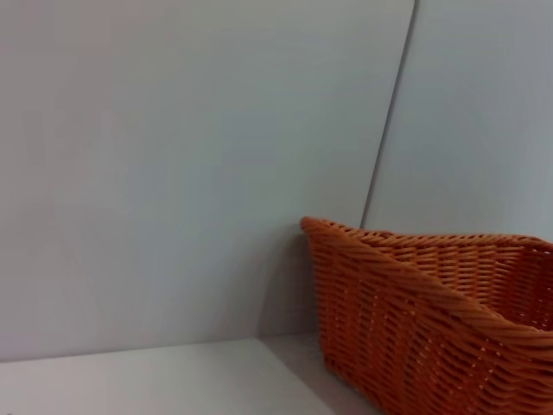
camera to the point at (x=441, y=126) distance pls 418 mm.
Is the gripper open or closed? The gripper isn't visible in the photo, so it's not possible to tell.
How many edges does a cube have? A cube has 12 edges.
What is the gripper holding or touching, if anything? Nothing that can be seen; no gripper is in view.
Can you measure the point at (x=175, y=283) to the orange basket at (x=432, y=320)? 166 mm.
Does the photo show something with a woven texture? Yes, it does.
